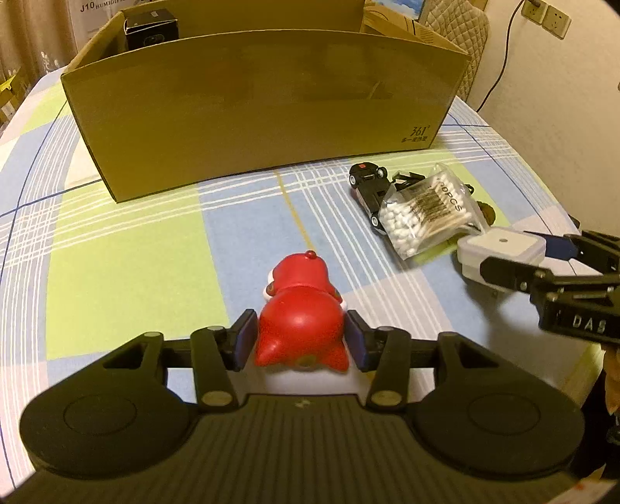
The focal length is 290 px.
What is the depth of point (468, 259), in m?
0.19
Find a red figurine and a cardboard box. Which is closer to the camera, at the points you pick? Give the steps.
Red figurine: at (302, 317), depth ~ 12.9 cm
Cardboard box: at (270, 83), depth ~ 17.6 cm
Comparison: 12.9 < 17.6
Closer: red figurine
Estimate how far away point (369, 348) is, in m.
0.10
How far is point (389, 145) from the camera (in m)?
0.28
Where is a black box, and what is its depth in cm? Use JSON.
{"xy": [154, 26], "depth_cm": 15.6}
